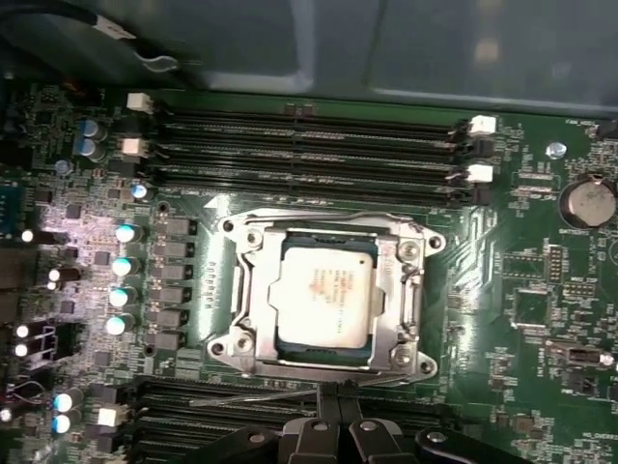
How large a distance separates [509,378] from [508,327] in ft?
0.074

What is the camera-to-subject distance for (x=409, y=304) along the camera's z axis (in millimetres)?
166

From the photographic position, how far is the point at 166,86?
0.592ft

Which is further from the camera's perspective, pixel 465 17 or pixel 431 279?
pixel 431 279

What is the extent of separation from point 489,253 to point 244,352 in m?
0.118

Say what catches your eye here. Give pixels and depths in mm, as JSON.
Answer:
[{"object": "cpu cover", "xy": [253, 291], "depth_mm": 169}]

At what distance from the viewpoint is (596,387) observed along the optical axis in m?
0.166

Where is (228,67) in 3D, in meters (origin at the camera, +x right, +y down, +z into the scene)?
(-0.034, -0.074, 0.166)

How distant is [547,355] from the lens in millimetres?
169

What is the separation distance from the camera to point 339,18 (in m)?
0.122

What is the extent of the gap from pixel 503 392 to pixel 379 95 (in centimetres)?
14.4

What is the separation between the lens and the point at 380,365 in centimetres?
16.5

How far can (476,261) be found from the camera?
0.172m

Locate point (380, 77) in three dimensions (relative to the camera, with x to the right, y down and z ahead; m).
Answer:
(0.030, -0.066, 0.157)

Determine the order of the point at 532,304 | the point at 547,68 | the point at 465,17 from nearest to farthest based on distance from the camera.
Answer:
1. the point at 465,17
2. the point at 547,68
3. the point at 532,304

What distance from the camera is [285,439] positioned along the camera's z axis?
0.101 m

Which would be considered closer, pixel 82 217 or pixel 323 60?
pixel 323 60
